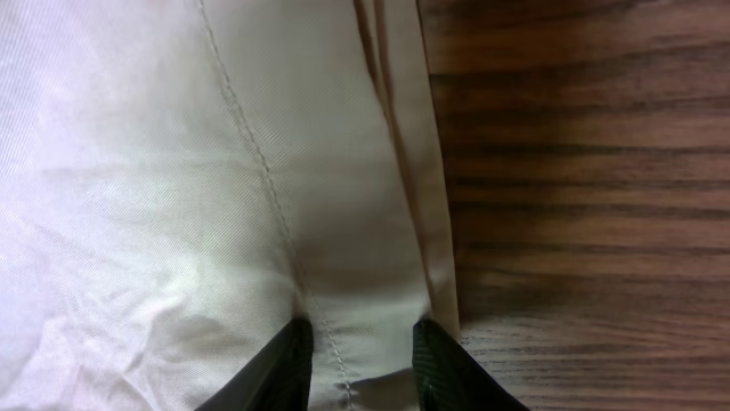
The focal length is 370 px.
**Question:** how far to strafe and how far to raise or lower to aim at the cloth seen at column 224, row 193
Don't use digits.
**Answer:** Left by three centimetres, up by four centimetres

